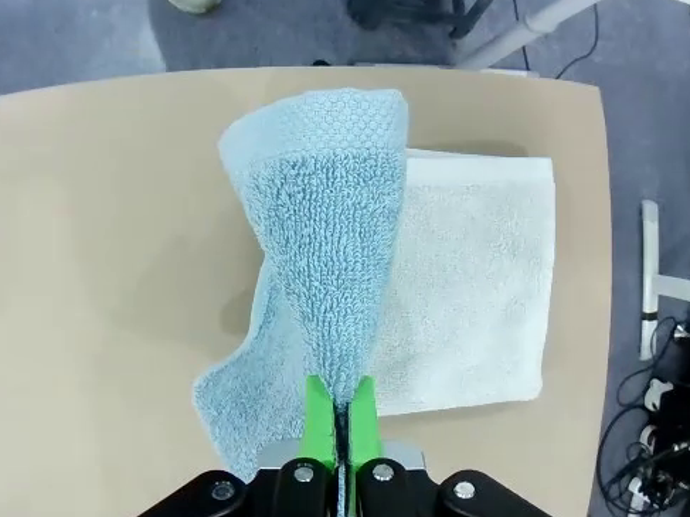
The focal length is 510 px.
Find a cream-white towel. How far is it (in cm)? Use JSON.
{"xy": [468, 298], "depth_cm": 34.4}
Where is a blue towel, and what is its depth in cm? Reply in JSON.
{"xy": [313, 162], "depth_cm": 12.8}
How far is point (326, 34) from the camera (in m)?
1.18
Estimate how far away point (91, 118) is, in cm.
31.9
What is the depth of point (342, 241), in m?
0.13
